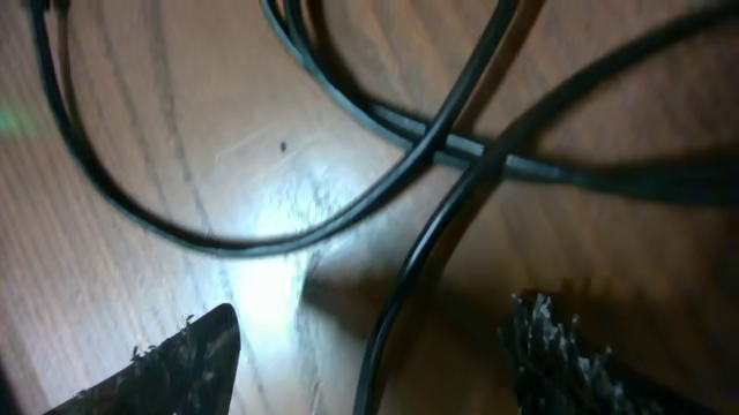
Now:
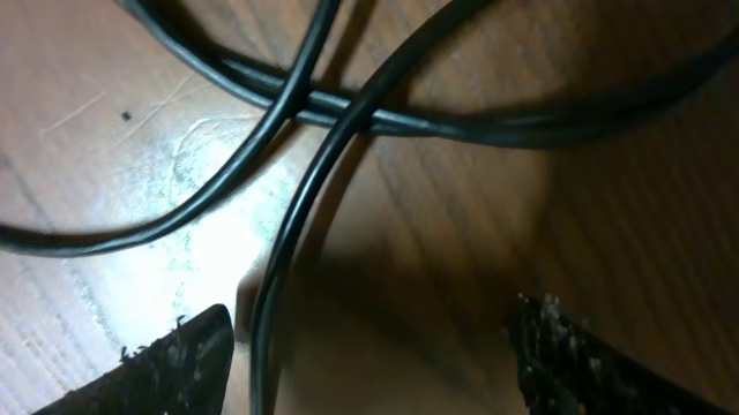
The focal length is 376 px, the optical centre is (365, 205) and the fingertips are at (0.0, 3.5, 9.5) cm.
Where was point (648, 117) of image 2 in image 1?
out of view
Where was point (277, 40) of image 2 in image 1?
[418, 90]
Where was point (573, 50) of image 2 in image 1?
[723, 108]
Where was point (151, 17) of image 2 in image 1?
[319, 69]
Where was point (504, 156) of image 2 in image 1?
[634, 208]
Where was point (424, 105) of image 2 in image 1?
[553, 153]
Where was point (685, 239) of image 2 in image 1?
out of view
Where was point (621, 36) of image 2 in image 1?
out of view
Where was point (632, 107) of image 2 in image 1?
out of view
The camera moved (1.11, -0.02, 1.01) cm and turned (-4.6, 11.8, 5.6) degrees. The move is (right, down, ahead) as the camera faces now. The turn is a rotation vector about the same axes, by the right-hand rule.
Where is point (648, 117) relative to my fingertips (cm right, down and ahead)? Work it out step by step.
In image 1: out of view, so can't triangulate
Depth by eye ≈ 8.3 cm
Right of the camera = (x − centre x) × depth / focal length = (648 − 365) × 8.3 / 376 = 6.2 cm
Down from the camera = (y − centre y) × depth / focal length = (117 − 205) × 8.3 / 376 = -1.9 cm
Offset = (right, down, depth) − fingertips = (6.2, -1.9, 8.3) − (0.0, 3.5, 9.5) = (6.2, -5.4, -1.2) cm
Between the fingers? no
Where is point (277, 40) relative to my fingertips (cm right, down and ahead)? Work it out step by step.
In image 1: (418, 90)
Lens distortion: small
With the camera's turn undone = (418, 90) rotated by (4.6, -11.8, -5.6) degrees = (327, 56)
Parallax in x = 327 − 277 = 50 px
Pixels from centre = 327 − 365 = -38 px
Depth = (focal length × move right − pixels from centre × move ahead) / parallax = (376 × 1.11 − (-38) × 1.01) / 50 = (417.36 − (-38.38)) / 50 = 455.74 / 50 = 9.1 cm
Right of the camera = (x − centre x) × depth / focal length = (277 − 365) × 9.1 / 376 = -2.1 cm
Down from the camera = (y − centre y) × depth / focal length = (40 − 205) × 9.1 / 376 = -4.0 cm
Offset = (right, down, depth) − fingertips = (-2.1, -4.0, 9.1) − (0.0, 3.5, 9.5) = (-2.1, -7.5, -0.4) cm
Between the fingers? no
